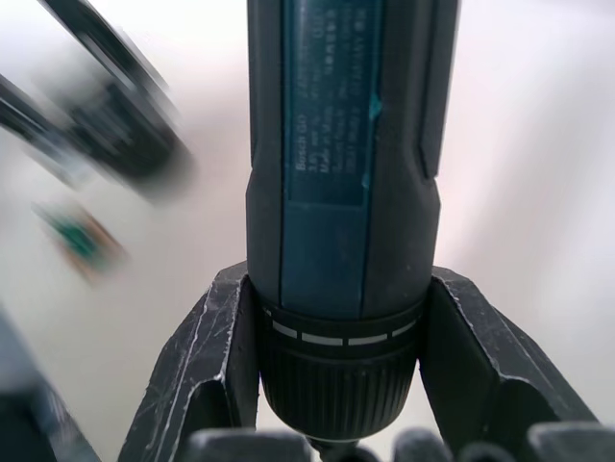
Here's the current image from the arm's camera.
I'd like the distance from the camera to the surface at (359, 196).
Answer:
2.4 in
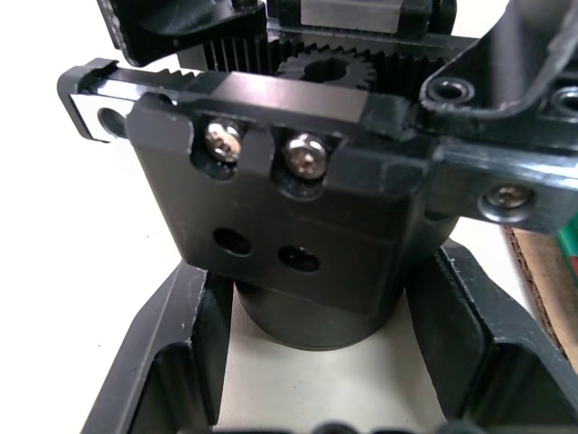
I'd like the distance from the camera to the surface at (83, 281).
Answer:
3.9 in
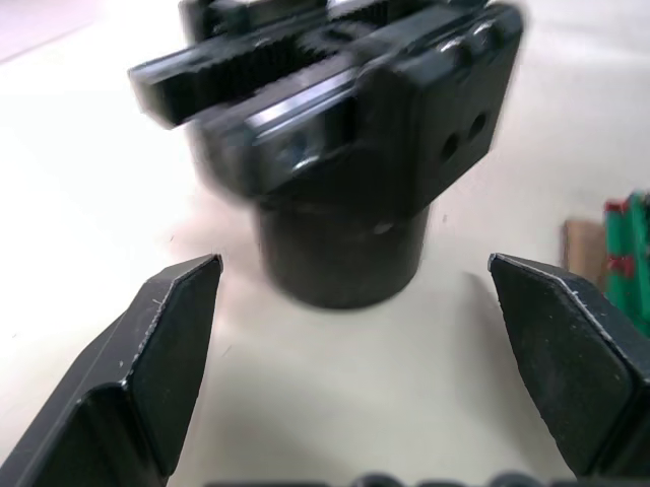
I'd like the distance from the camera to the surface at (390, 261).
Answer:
3.8 in
